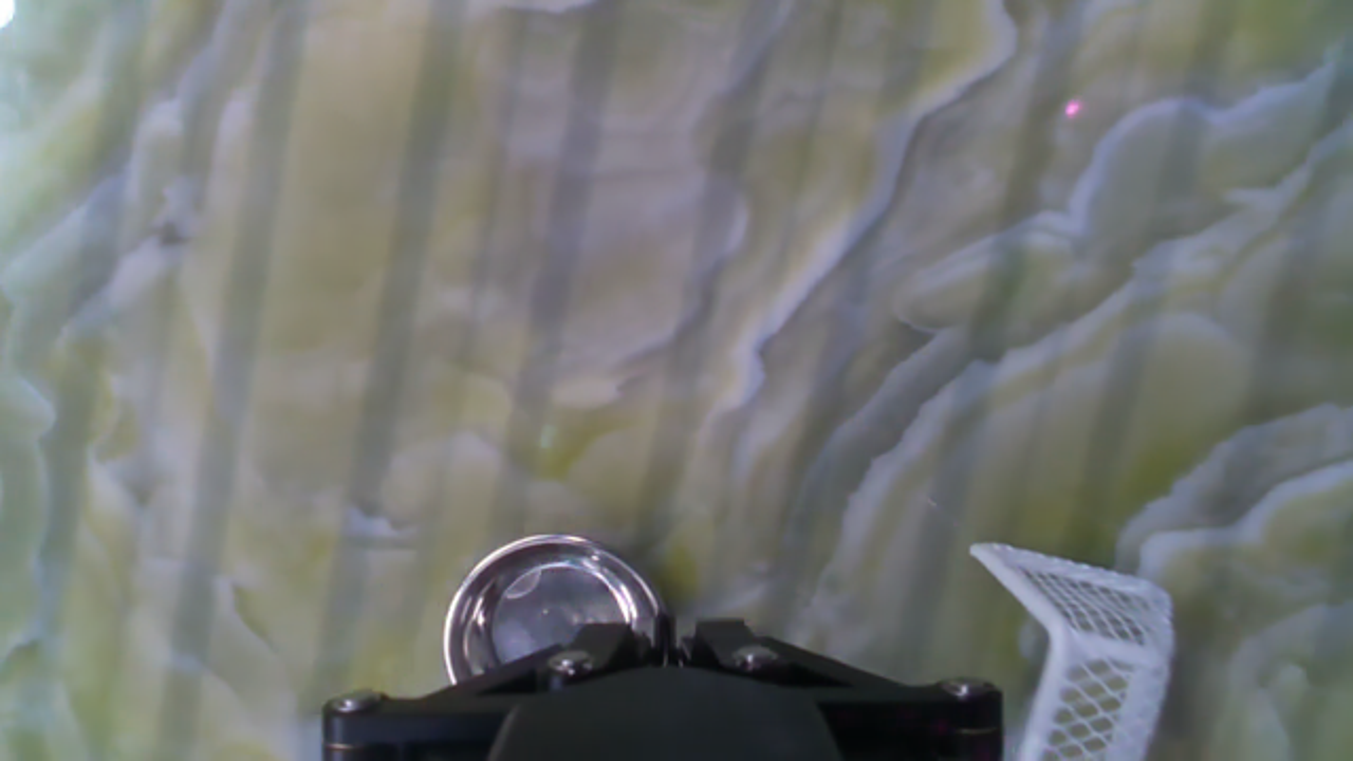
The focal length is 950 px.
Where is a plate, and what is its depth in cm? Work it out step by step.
Position in the image: (535, 603)
Edge pixels: (447, 618), (644, 580)
Size in pixels = √((644 − 447)² + (618 − 580)²) = 201 px
Actual size ≈ 5.5 cm
Depth = focal length × actual size / size in pixels = 950 × 5.5 / 201 = 26.0 cm
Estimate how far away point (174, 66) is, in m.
0.249
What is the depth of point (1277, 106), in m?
0.259
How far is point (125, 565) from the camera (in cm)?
26.6
